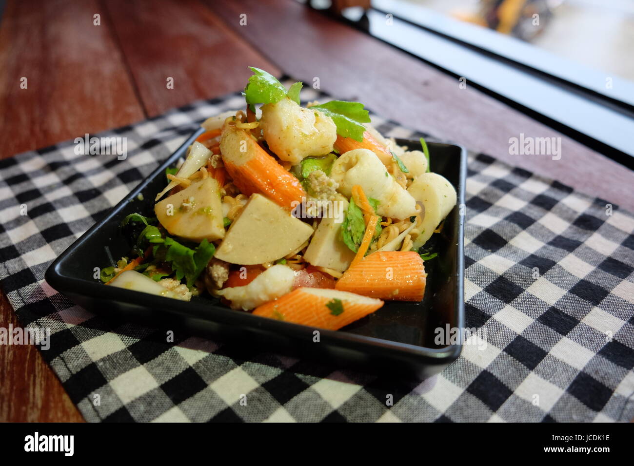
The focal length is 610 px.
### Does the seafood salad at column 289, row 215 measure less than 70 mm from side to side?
no

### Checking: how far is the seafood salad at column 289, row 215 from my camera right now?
about 243 mm

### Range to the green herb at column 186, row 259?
about 243 mm

